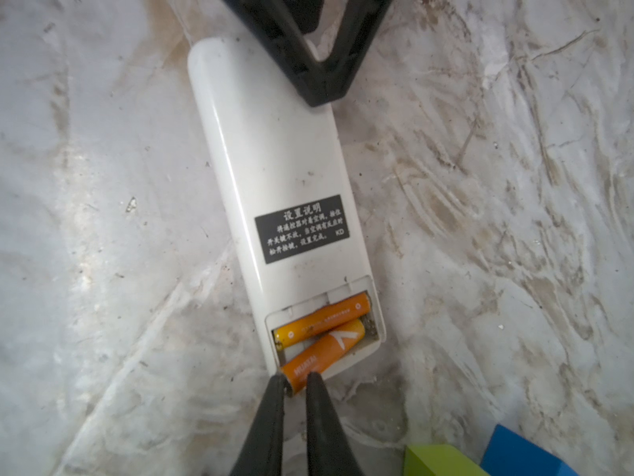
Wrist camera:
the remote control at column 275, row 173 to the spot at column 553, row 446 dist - 0.226 m
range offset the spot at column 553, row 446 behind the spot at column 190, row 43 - 0.065 m
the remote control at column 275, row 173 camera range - 0.102 m
